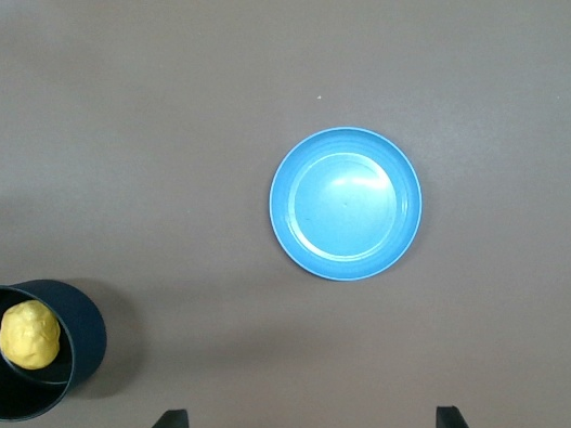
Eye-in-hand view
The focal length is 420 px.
### Report the depth value at the plate. Report lengths in centimetres. A rough figure will do.
56 centimeters

### What's the actual width across the plate (centimetres)? A rough figure will do.
20 centimeters

### What depth would a depth sensor at the camera report for the yellow potato (centimetres)? A rough figure will do.
53 centimeters

